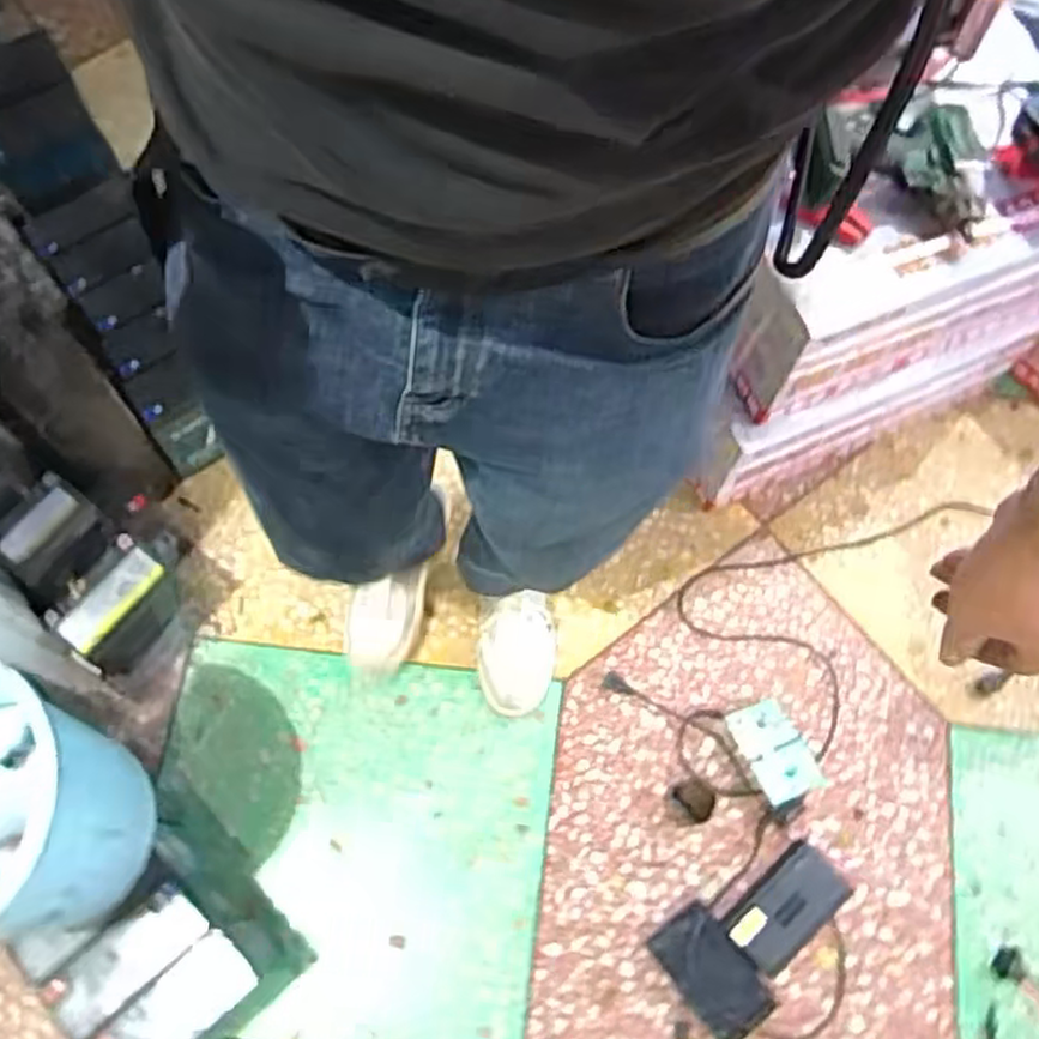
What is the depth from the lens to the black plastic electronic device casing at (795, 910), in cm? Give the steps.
Edge pixels: (831, 862), (742, 953)
True size parallel to the image plane ≈ 15.6 cm
Apparent size = sqrt((831 - 742)^2 + (953 - 862)^2) = 127 px
Focal length ≈ 920 px
Distance = focal length * true size / apparent size = 920 * 15.6 / 127 = 113.0 cm
